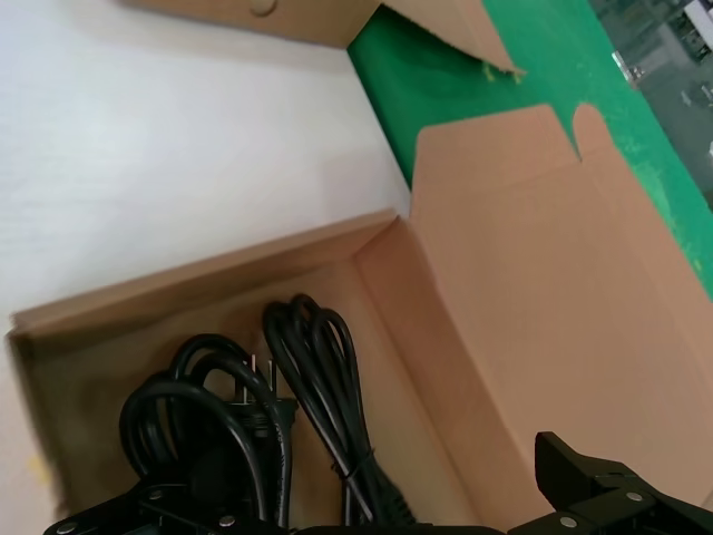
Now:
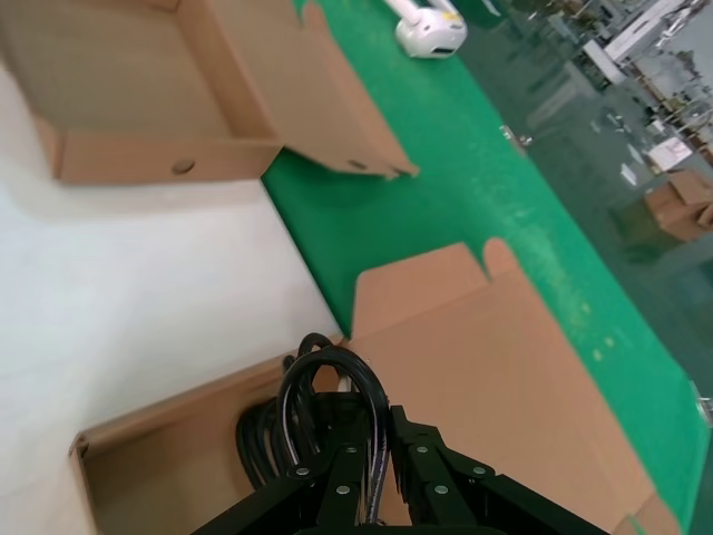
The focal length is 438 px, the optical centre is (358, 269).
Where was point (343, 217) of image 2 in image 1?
[440, 107]
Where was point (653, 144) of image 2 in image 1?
out of view
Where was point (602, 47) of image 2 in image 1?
[706, 9]
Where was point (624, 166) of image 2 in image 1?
[712, 145]
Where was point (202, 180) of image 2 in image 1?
[281, 34]
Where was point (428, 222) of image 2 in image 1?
hidden
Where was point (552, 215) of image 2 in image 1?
[664, 157]
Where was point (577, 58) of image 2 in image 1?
[675, 21]
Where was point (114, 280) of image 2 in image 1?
[173, 121]
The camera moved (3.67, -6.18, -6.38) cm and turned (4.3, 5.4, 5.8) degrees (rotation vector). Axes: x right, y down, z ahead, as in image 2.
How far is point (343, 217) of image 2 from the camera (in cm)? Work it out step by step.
In image 1: (440, 107)
Lens distortion: small
With the camera's turn undone = (440, 107) rotated by (-4.3, -5.4, -5.8) degrees = (382, 140)
Disparity in y = 140 - 217 = -77 px
Pixels from centre = 140 - 269 = -129 px
Depth = (focal length × move down - pixels from centre × move ahead) / disparity = (438 × (-6.18) - (-129) × (-6.38)) / (-77) = (-2706.84 - 823.02) / (-77) = -3529.86 / (-77) = 45.8 cm
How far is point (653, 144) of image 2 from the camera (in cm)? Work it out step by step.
In image 1: out of view, so can't triangulate
Depth ≈ 438.8 cm
